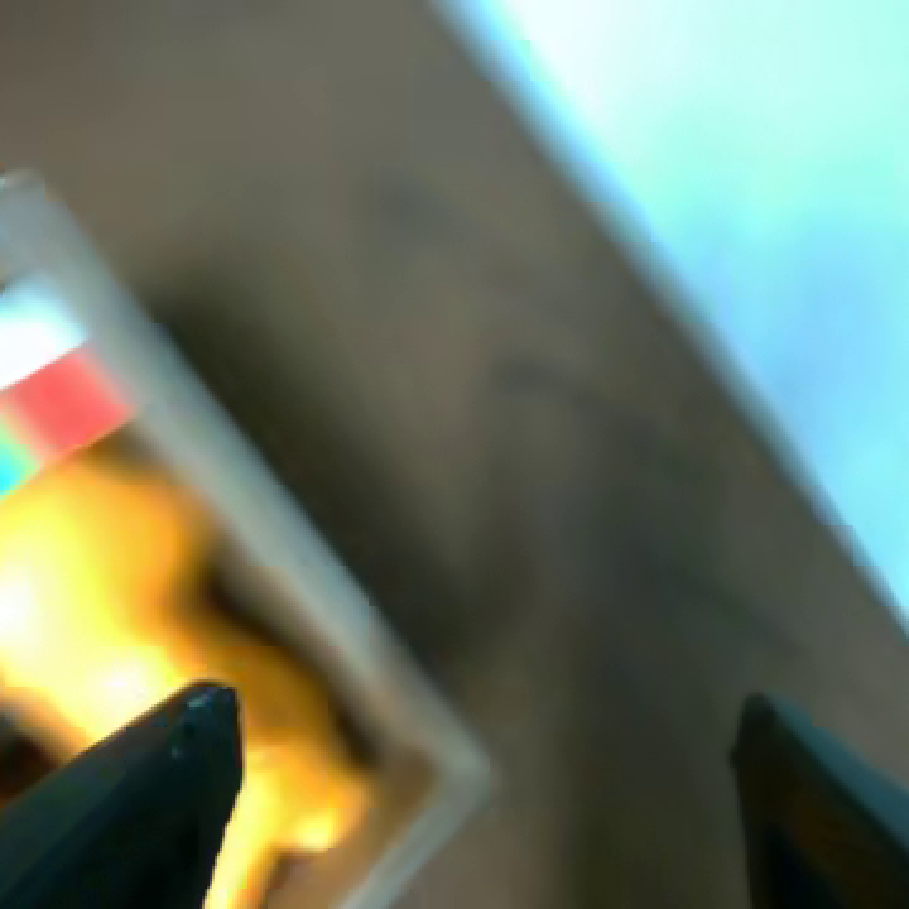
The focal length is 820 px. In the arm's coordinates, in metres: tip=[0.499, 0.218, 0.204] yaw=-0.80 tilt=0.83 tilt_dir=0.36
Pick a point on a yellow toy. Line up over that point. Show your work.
Yellow toy: pixel (61, 609)
Where the gripper would land: (266, 729)
Offset right in the image ≈ -0.054 m
Offset up in the image ≈ 0.029 m
Image right, in the arm's axes = (cos(yaw), sin(yaw)) = (cos(-0.80), sin(-0.80)) = (0.697, -0.717)
Image up, in the arm's axes = (-sin(yaw), cos(yaw)) = (0.717, 0.697)
Move = offset right × image right + offset up × image up = -0.054 × (0.697, -0.717) + 0.029 × (0.717, 0.697) = (-0.017, 0.059) m
Goal = tip + move = (0.499, 0.218) + (-0.017, 0.059) = (0.482, 0.277) m
Distance to move = √((-0.017)² + 0.059²) = 0.061 m
Lined up to begin with (within 0.02 m)? 0.061 ≥ 0.02, so no
